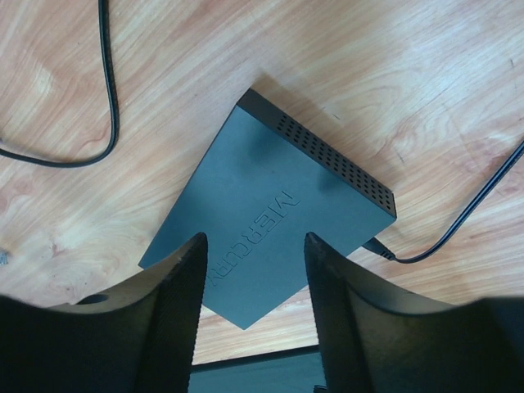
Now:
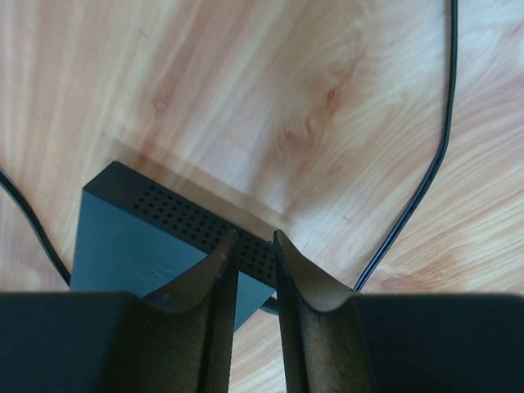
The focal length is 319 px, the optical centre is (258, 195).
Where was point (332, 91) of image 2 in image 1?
out of view
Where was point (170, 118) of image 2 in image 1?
out of view
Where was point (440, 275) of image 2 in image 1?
out of view
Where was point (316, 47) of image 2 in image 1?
out of view
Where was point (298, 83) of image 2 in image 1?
out of view
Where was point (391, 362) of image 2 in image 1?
on the gripper
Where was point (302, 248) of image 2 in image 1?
[434, 97]
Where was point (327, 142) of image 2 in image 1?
out of view
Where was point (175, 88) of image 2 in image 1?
out of view
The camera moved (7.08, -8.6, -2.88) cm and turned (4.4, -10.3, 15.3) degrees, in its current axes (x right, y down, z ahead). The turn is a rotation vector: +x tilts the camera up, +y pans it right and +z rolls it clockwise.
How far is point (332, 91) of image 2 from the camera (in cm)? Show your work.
Match in image 1: out of view, so can't triangulate
Depth by eye ≈ 11.5 cm
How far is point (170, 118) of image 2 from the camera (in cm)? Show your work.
Match in image 1: out of view, so can't triangulate
Depth by eye ≈ 13.7 cm
